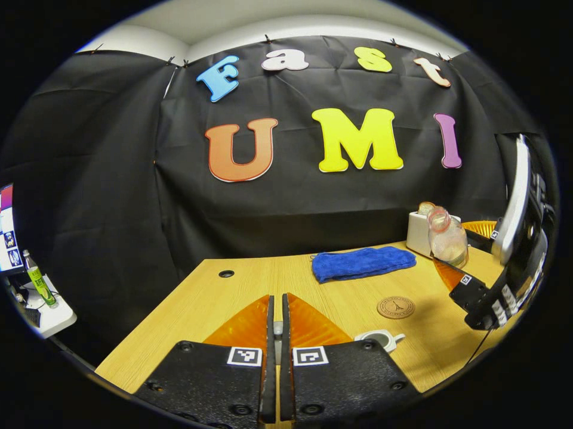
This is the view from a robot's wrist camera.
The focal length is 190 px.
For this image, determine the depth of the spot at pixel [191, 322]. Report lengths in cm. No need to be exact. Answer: approximately 32 centimetres
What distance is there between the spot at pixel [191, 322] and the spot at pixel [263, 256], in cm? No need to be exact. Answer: approximately 45 centimetres
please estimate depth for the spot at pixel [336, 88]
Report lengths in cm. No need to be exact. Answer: approximately 61 centimetres
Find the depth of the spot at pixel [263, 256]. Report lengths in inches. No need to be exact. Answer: approximately 29 inches
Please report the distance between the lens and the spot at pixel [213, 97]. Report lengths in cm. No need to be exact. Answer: approximately 69 centimetres
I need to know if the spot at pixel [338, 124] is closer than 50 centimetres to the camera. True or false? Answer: false
